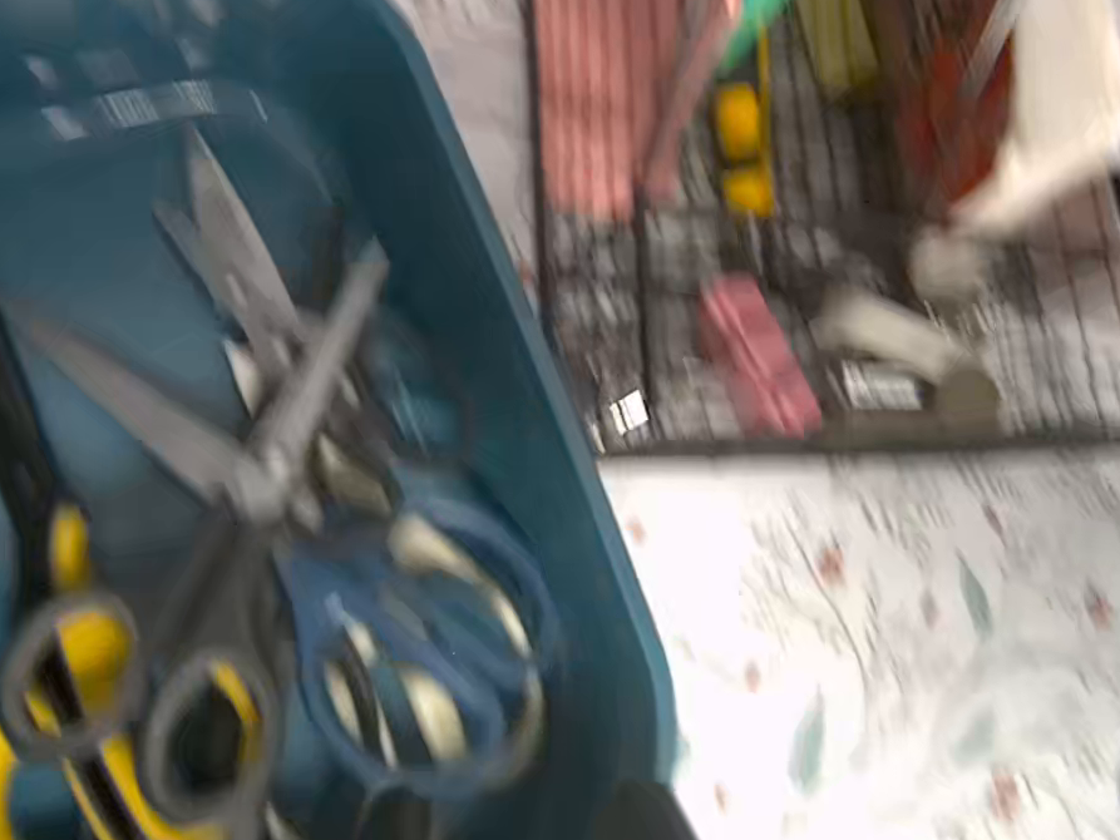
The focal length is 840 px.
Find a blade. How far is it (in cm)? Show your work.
Location: (182, 440)
Edge pixels: (23, 307), (231, 480)
Apparent span = √((231 - 23)² + (480 - 307)²) = 271 px
Real span ≈ 7.2 cm
Distance from the camera = focal length × real span / apparent span = 840 × 7.2 / 271 = 22.3 cm
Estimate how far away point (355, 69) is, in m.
0.235
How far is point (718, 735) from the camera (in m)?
0.276
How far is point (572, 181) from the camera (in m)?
0.291
